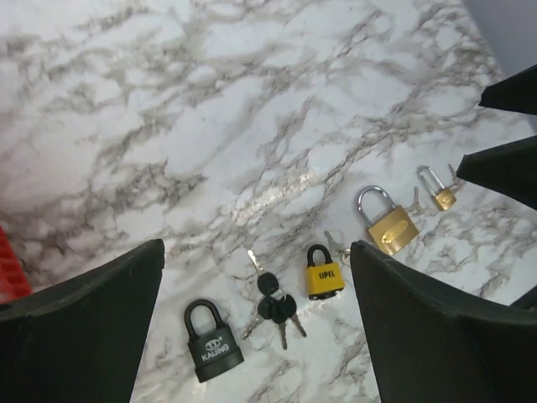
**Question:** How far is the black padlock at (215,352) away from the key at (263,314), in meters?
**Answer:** 0.075 meters

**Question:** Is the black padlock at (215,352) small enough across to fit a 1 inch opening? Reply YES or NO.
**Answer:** NO

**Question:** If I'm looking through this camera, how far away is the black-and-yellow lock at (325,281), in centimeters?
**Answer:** 42.0 centimeters

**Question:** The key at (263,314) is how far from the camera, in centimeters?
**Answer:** 41.9 centimeters

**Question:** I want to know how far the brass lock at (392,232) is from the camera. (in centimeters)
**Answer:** 46.7 centimeters

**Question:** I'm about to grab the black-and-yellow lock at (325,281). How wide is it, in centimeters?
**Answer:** 4.6 centimeters

